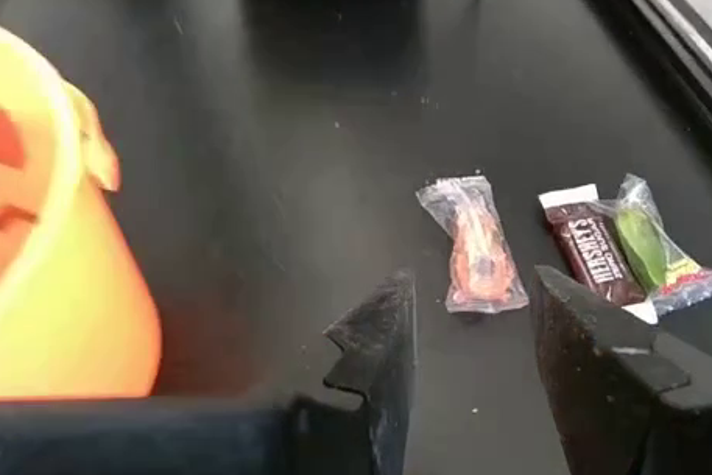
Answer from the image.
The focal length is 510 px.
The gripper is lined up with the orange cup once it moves 9.2 centimeters to the left and 0.2 centimeters down.
